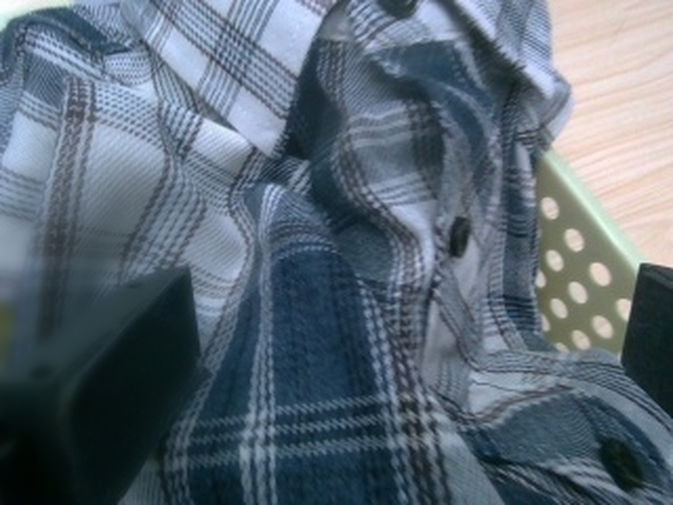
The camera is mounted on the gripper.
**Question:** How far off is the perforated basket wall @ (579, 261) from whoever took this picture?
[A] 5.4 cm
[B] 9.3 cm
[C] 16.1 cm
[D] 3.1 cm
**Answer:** C

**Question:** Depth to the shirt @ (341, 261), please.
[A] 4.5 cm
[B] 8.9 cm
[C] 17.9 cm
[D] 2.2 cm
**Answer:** B

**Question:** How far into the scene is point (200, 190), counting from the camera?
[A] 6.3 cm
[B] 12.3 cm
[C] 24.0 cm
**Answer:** B

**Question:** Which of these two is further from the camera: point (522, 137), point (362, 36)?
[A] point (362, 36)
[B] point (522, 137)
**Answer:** B

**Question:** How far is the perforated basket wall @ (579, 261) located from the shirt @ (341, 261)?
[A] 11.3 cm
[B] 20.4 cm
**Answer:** A

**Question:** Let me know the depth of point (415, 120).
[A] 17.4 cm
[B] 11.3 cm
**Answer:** B

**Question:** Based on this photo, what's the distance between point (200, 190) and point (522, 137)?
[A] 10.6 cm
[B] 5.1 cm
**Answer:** A

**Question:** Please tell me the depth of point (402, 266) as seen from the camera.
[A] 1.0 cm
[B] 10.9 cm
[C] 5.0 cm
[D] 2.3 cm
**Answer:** B

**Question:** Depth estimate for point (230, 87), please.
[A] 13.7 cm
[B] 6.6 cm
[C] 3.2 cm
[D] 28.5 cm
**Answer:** A

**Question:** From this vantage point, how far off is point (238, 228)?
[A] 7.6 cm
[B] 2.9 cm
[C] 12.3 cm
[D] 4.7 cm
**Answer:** C

